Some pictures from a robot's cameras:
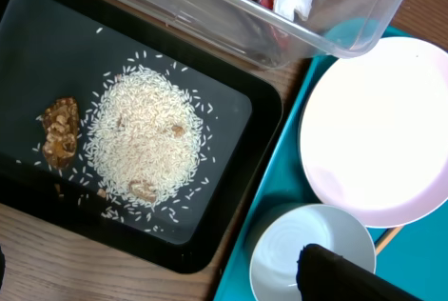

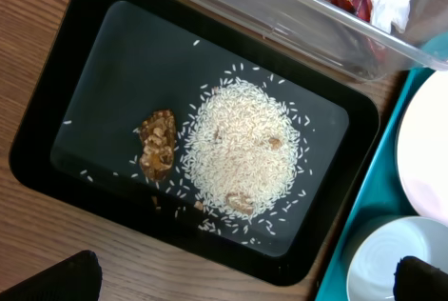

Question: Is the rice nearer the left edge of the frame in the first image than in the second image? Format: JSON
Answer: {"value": "yes"}

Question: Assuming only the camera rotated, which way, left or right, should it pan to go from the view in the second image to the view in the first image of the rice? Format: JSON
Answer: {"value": "right"}

